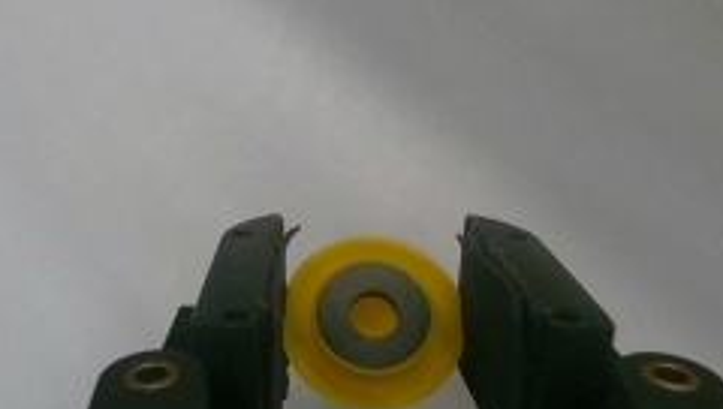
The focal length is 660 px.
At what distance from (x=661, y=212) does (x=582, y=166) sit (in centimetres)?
2.1

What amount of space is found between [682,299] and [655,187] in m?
0.03

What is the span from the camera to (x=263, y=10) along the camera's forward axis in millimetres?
202

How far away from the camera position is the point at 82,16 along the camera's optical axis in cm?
19.7

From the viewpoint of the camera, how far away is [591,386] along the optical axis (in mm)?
72

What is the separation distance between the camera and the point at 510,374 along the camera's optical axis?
7.7 centimetres

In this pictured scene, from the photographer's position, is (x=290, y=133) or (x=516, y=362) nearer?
(x=516, y=362)

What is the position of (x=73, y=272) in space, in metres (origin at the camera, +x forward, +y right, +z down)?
(0.144, -0.065, 0.015)

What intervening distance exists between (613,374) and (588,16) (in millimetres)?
159

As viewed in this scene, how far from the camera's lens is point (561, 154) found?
0.562 feet

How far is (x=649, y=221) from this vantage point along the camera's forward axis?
0.16 m

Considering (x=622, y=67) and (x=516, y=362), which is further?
(x=622, y=67)

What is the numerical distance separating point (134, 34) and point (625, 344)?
0.15m

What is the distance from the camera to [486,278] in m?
0.09

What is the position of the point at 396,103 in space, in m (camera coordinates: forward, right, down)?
(0.180, 0.009, -0.027)

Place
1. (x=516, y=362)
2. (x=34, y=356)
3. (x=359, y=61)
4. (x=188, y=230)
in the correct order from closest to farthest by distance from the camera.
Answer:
(x=516, y=362), (x=34, y=356), (x=188, y=230), (x=359, y=61)

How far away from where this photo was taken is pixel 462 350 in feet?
0.30

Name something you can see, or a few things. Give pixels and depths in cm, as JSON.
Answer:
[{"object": "small yellow wheel", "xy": [375, 326], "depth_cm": 8.9}]
